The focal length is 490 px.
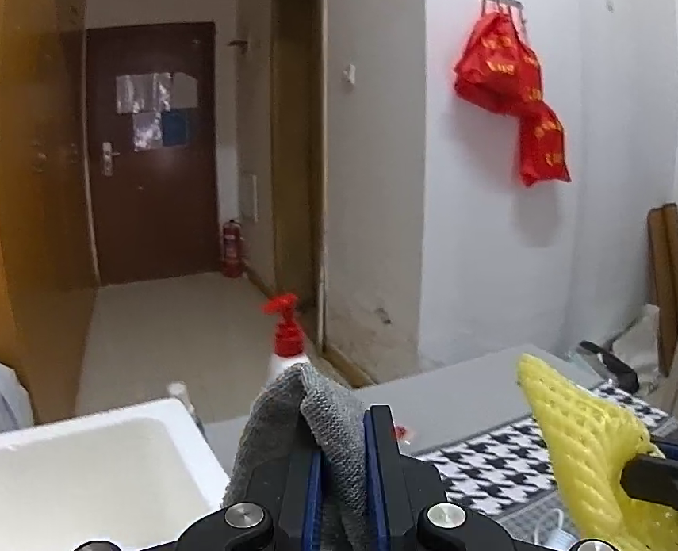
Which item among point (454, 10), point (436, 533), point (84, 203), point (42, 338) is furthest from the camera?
point (84, 203)

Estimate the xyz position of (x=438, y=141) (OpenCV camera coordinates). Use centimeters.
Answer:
(30.8, -41.9, 146.4)

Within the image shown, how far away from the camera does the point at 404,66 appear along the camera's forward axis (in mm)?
1495

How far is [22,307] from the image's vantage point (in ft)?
4.28

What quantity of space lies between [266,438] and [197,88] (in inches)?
153.90

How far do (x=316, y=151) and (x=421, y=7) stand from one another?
1223 mm

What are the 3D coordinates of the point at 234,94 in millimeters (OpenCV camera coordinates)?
(-836, -1451, 3665)

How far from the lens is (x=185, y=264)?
3.86 metres

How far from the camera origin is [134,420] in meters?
0.30

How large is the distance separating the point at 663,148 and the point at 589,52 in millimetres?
744

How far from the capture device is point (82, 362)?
91.24 inches

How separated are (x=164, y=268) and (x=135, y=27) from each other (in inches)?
77.62

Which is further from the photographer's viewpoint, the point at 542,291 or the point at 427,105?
the point at 542,291

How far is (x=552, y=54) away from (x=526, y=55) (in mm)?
265

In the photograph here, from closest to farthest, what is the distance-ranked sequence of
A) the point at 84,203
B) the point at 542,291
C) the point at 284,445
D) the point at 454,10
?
1. the point at 284,445
2. the point at 454,10
3. the point at 542,291
4. the point at 84,203

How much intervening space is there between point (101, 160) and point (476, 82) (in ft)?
9.95

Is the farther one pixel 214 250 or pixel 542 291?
pixel 214 250

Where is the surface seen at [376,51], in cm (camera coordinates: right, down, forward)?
(13.4, -81.7, 165.0)

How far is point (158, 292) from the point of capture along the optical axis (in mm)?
3453

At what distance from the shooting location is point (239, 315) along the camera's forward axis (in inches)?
119.07

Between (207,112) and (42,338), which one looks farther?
(207,112)

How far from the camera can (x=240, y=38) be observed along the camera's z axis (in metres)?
3.40

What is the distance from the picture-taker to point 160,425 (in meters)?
0.30
